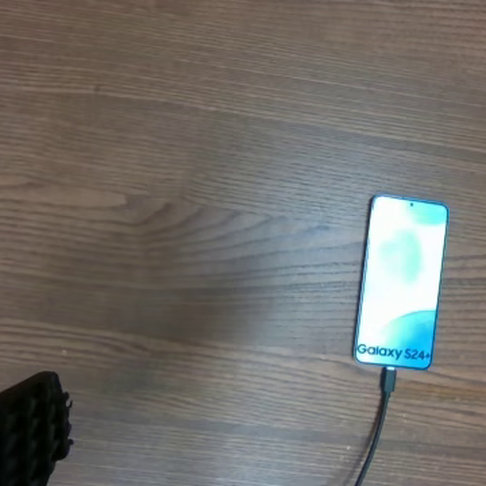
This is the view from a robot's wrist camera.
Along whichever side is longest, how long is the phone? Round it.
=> 16 cm
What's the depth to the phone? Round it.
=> 41 cm
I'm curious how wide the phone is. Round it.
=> 8 cm
